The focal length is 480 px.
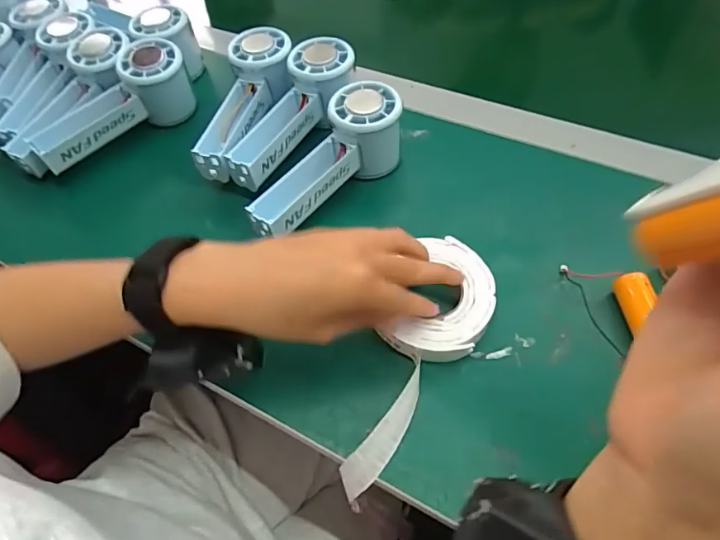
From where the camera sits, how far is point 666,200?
14.8 centimetres

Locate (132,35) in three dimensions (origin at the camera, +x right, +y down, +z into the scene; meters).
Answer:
(-0.215, -0.222, 0.450)

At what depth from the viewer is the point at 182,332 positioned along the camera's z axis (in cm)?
27.5

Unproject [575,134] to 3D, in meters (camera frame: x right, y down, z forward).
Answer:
(0.185, -0.117, 0.414)

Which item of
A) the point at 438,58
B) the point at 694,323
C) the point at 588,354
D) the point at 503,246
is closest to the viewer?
the point at 694,323

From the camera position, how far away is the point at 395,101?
374 mm

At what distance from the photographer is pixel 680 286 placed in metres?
0.17

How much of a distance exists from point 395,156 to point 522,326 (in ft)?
0.56

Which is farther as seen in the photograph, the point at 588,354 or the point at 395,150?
the point at 395,150

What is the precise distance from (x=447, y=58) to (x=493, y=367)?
0.79 meters

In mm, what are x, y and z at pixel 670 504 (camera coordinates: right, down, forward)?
(94, 71, 148)

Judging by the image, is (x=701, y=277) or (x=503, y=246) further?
(x=503, y=246)

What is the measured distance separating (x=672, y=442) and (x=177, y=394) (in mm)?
423

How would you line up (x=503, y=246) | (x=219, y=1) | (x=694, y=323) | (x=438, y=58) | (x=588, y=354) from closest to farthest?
(x=694, y=323), (x=588, y=354), (x=503, y=246), (x=219, y=1), (x=438, y=58)

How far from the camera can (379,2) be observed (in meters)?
0.84

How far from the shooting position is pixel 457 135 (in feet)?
1.41

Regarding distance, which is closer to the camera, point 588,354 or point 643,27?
point 588,354

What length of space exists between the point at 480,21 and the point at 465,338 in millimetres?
711

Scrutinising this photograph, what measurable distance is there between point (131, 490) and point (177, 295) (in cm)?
22.0

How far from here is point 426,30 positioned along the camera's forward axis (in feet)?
2.87

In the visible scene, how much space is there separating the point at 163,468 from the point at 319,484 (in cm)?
14.8

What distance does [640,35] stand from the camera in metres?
0.78

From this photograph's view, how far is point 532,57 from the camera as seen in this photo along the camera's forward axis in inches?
36.30
